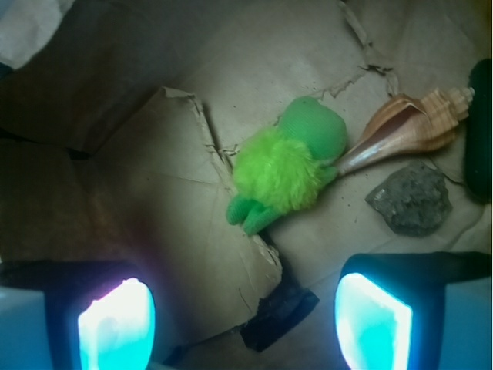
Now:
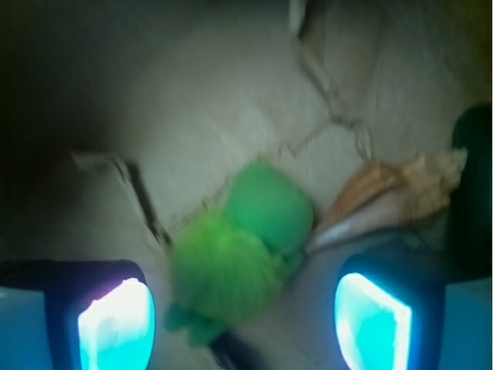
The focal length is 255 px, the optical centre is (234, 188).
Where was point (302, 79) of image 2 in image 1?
[344, 37]
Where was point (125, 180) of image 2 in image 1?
[198, 116]
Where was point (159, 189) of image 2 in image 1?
[224, 123]
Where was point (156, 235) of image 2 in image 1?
[222, 157]
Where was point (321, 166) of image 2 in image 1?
[357, 106]
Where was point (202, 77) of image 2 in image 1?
[263, 36]
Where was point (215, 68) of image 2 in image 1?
[274, 29]
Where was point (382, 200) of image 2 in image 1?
[404, 125]
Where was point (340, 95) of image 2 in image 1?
[375, 48]
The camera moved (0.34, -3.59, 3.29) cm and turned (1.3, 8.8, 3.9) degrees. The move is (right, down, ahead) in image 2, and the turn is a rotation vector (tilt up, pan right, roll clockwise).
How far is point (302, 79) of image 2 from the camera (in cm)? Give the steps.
Same point in image 1: (344, 37)
Lens distortion: too large to triangulate
Depth ≈ 11.5 cm
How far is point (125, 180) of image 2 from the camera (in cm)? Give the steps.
Same point in image 1: (198, 116)
Lens distortion: small
Without the rotation = (198, 116) rotated by (-1.3, -8.8, -3.9) degrees = (152, 124)
Parallax in y = 124 − 180 = -56 px
Pixels from centre = 124 − 188 = -64 px
Depth = (focal length × move down − pixels from centre × move ahead) / parallax = (255 × (-3.59) − (-64) × 3.29) / (-56) = (-915.45 − (-210.56)) / (-56) = -704.89 / (-56) = 12.6 cm
